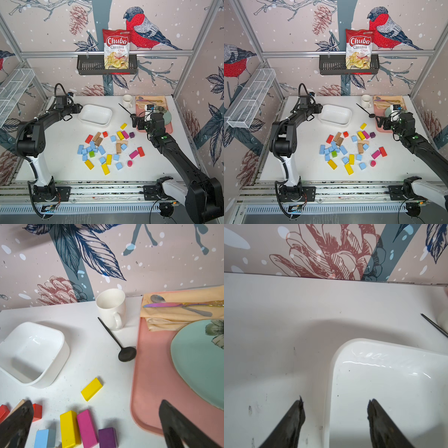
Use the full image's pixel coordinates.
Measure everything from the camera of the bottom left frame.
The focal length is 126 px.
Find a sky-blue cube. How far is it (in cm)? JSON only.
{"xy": [44, 437], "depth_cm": 25.8}
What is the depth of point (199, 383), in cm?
24.9
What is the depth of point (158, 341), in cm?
33.7
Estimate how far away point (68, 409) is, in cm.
30.5
